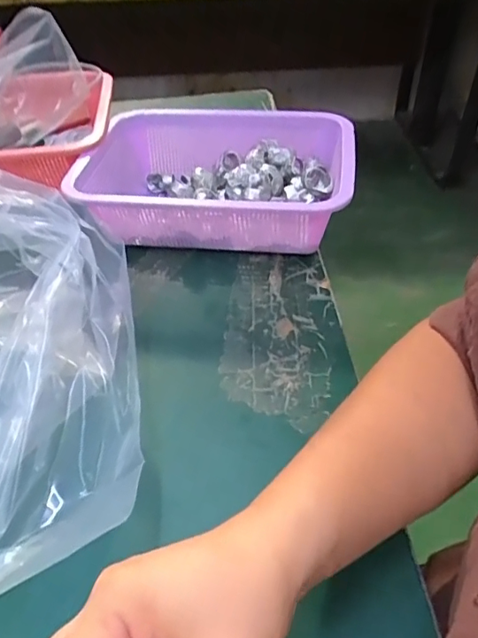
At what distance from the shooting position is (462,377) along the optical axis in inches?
11.66

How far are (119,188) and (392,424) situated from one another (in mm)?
382

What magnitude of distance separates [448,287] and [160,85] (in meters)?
1.193

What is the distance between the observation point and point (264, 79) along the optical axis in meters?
2.006

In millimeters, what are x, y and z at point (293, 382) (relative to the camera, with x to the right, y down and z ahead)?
(41, 48, 387)

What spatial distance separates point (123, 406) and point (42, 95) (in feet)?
1.372

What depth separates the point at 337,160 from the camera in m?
0.466

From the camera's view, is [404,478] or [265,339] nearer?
[404,478]

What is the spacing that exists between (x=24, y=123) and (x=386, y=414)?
0.545 metres

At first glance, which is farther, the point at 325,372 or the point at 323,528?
the point at 325,372

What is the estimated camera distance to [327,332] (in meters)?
0.423

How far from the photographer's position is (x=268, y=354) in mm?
407

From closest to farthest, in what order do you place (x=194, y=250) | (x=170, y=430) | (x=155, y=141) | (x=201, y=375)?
1. (x=170, y=430)
2. (x=201, y=375)
3. (x=194, y=250)
4. (x=155, y=141)

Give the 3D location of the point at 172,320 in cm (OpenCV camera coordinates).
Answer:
(-5.8, 0.1, 44.0)

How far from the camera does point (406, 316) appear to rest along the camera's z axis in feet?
4.910

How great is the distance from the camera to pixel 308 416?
1.199 feet

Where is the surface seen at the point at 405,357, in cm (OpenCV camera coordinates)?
(10.2, 2.4, 31.3)

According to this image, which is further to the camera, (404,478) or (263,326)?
(263,326)

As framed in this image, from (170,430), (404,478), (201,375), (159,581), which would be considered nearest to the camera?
(159,581)

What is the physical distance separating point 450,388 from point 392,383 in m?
0.032

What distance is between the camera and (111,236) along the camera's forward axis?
501mm

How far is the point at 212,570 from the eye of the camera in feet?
0.644

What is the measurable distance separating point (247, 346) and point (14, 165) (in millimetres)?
306
